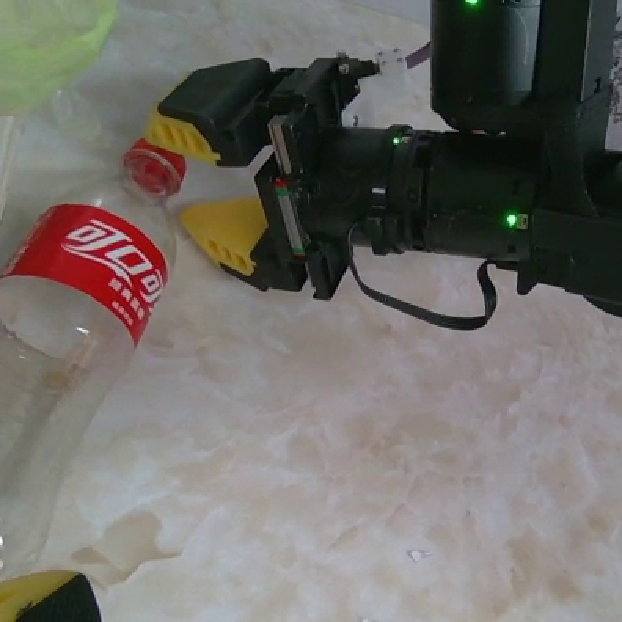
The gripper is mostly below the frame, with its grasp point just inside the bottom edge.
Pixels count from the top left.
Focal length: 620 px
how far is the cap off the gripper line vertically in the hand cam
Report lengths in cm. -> up by 2.9 cm
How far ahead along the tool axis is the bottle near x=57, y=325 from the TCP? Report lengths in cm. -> 18.2 cm
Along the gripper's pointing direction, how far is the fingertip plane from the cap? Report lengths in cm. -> 28.2 cm
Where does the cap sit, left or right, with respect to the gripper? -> left
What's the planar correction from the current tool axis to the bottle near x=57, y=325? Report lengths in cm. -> left by 15.2 cm / down by 2.4 cm
